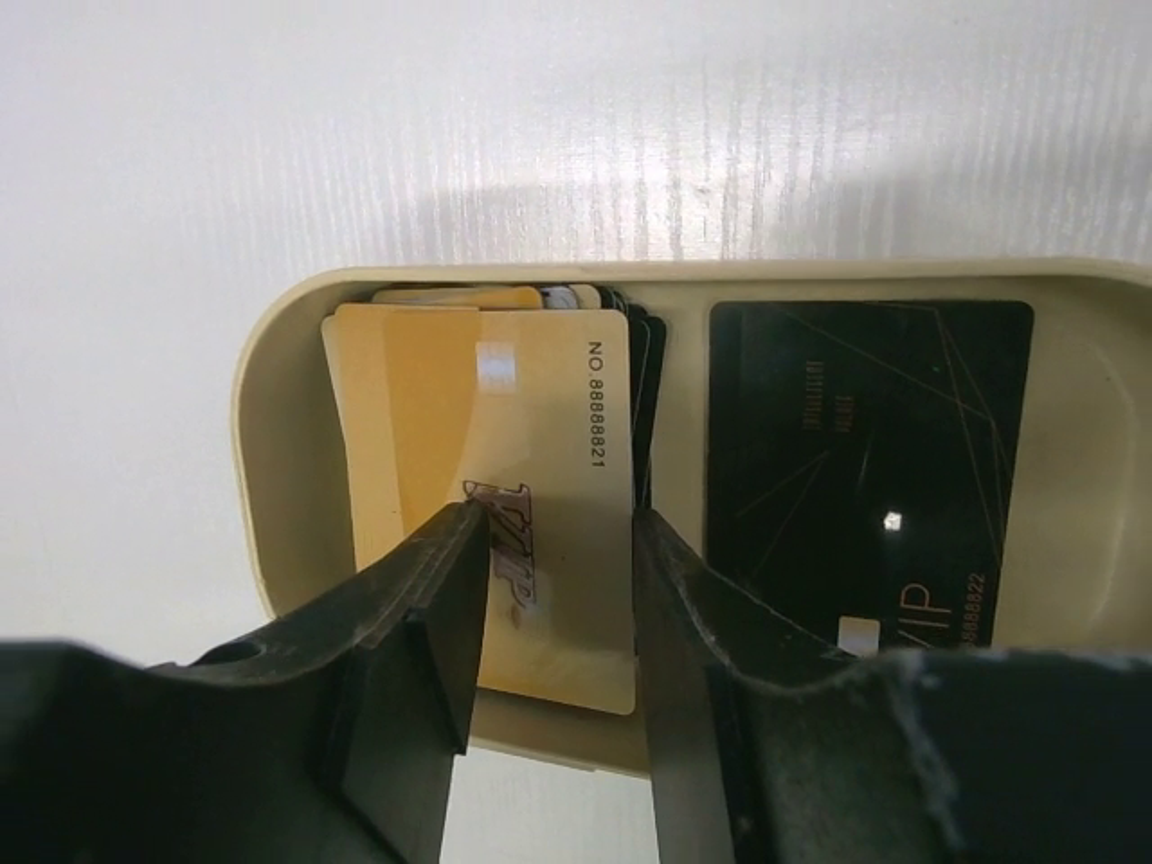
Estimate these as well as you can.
**To centre the tan round-ended tray at x=270, y=468 by extending the frame, which side should I extend, left or right?**
Left

**Rotate this picture by 180°. Which side is the black card at x=866, y=450 on relative to the gold card at x=432, y=432, left or right?**
Left

**Which direction, right or left, would the gold card at x=432, y=432 need to go to end up on the other side of the black card at x=866, y=450 as seen by the camera?**
Right

**In normalised coordinates running from -1 at the left edge to +1 at the right edge, is the tan round-ended tray at x=270, y=468's horizontal coordinate negative or positive?**
Negative

